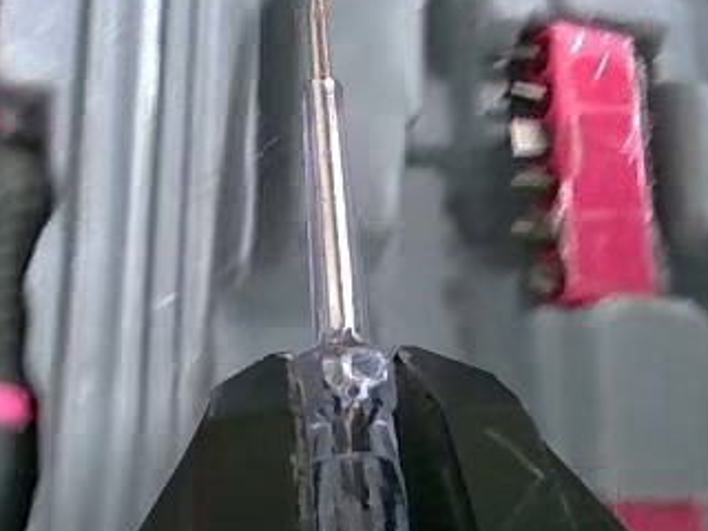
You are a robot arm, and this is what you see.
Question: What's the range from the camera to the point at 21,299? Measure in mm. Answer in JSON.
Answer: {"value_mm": 111}

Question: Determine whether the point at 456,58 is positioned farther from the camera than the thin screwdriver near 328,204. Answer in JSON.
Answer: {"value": true}

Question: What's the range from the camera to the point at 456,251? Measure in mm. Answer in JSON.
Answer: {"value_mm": 139}

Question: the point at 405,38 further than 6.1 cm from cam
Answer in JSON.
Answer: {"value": true}

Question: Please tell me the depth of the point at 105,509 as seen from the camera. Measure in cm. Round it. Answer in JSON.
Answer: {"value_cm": 11}

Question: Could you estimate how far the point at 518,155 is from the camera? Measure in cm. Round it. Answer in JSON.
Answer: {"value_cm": 14}

